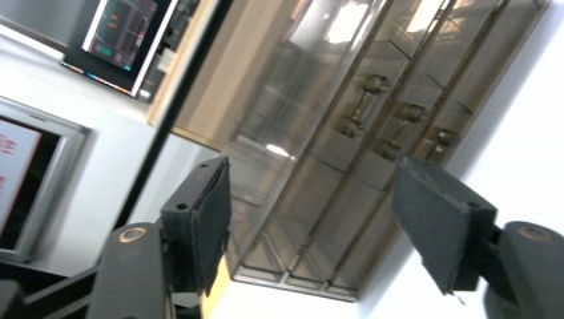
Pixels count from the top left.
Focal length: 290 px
- If I drew a straight line from the surface at [472, 261] to the smoked-plastic drawer organiser located at [345, 133], how long would it be? Roughly is fine.
- 10 cm.
- distance from camera to the surface at [338, 56]? Roughly is fine.
- 16 cm.
